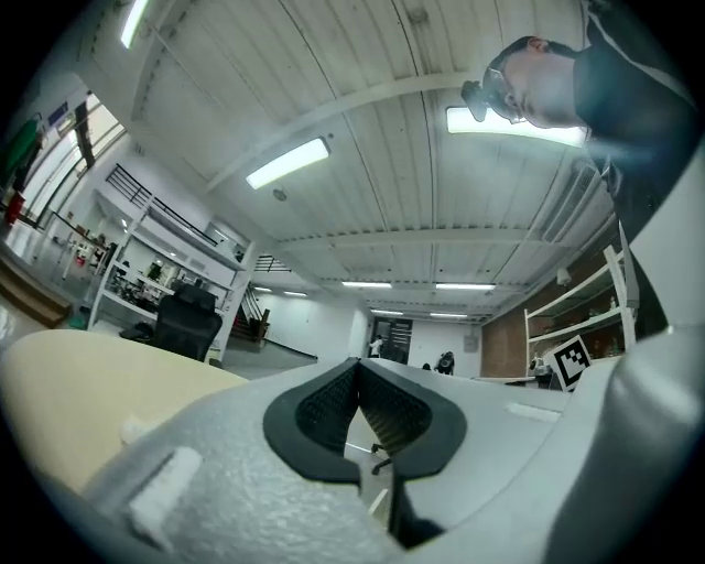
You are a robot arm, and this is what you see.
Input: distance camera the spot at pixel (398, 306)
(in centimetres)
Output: ~577 centimeters
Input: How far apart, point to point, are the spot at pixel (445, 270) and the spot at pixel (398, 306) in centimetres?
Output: ~274 centimeters
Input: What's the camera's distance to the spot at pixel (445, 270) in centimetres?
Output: ~336 centimeters
